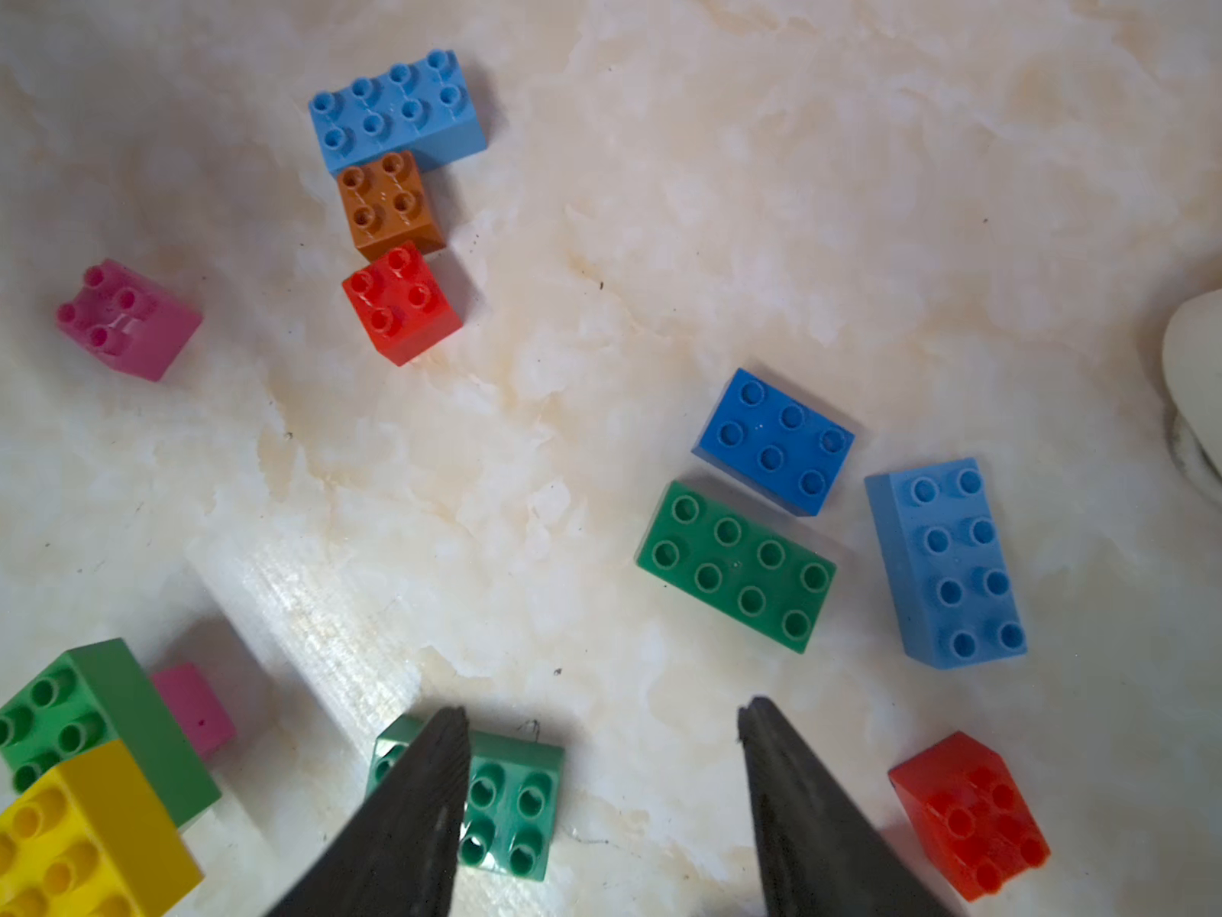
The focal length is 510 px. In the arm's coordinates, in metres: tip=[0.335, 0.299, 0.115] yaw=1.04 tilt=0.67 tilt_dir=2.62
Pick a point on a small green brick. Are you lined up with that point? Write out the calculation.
Small green brick: at (516, 801)
Going straight down, the gripper lands at: (613, 649)
Offset right in the picture ~ -0.032 m
Offset up in the picture ~ -0.042 m
Picture right, in the arm's axes = (cos(yaw), sin(yaw)) = (cos(1.04), sin(1.04)) = (0.506, 0.862)
Picture up, in the arm's axes = (-sin(yaw), cos(yaw)) = (-0.862, 0.506)
Move = offset right * picture right + offset up * picture up = -0.032 * (0.506, 0.862) + (-0.042) * (-0.862, 0.506) = (0.020, -0.049) m
Target = tip + move = (0.335, 0.299) + (0.020, -0.049) = (0.355, 0.250) m
Distance to move = sqrt(0.020**2 + (-0.049)**2) = 0.053 m
Lined up (within 0.02 m)? 0.053 >= 0.02, so no
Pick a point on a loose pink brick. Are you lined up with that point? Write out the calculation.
Loose pink brick: at (126, 316)
Going straight down, the gripper lands at: (613, 649)
Offset right in the picture ~ -0.191 m
Offset up in the picture ~ 0.116 m
Picture right, in the arm's axes = (cos(yaw), sin(yaw)) = (cos(1.04), sin(1.04)) = (0.506, 0.862)
Picture up, in the arm's axes = (-sin(yaw), cos(yaw)) = (-0.862, 0.506)
Move = offset right * picture right + offset up * picture up = -0.191 * (0.506, 0.862) + 0.116 * (-0.862, 0.506) = (-0.197, -0.106) m
Target = tip + move = (0.335, 0.299) + (-0.197, -0.106) = (0.138, 0.193) m
Distance to move = sqrt((-0.197)**2 + (-0.106)**2) = 0.224 m
Lined up (within 0.02 m)? 0.224 >= 0.02, so no
